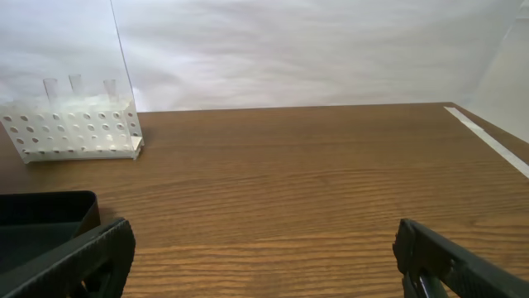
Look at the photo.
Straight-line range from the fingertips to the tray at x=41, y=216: 34.2 cm.
